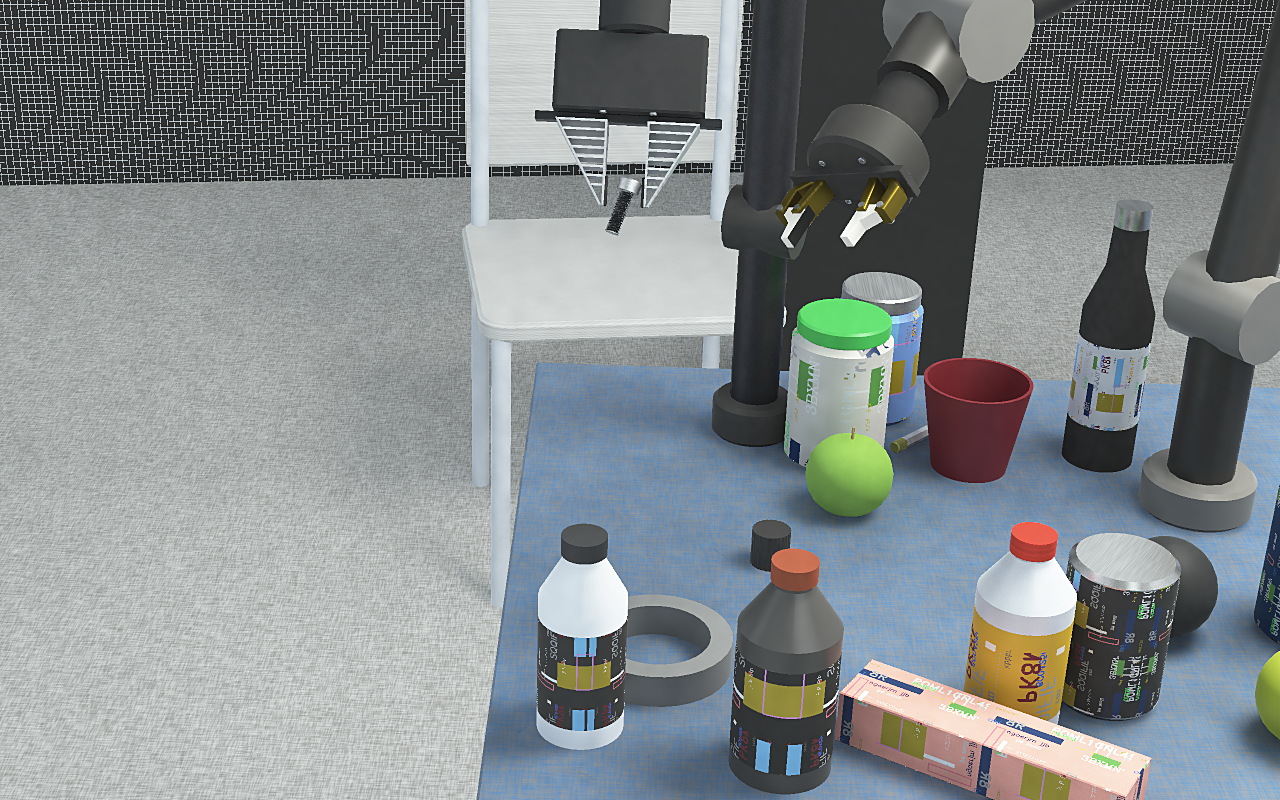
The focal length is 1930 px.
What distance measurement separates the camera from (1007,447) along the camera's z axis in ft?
5.303

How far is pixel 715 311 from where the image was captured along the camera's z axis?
2.731 meters

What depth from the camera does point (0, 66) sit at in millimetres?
4325

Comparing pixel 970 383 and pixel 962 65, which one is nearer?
pixel 962 65

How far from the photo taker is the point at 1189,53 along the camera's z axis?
186.97 inches

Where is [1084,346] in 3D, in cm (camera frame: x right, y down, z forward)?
(37.3, -4.5, 162.0)

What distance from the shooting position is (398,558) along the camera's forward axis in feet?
9.796

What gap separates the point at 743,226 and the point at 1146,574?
48.0 centimetres

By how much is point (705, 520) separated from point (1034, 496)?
0.282 meters

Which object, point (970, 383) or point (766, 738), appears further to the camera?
point (970, 383)

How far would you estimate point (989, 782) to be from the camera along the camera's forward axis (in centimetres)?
123.0

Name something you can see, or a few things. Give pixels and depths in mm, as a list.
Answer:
- bottle (786, 680): 1195 mm

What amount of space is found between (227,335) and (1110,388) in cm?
242.2

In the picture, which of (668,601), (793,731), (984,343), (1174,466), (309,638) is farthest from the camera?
(984,343)

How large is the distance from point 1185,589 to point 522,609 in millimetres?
477

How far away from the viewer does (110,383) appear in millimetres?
3514

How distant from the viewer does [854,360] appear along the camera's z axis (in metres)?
1.577

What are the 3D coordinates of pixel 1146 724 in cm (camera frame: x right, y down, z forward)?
(34.5, 22.1, 131.6)
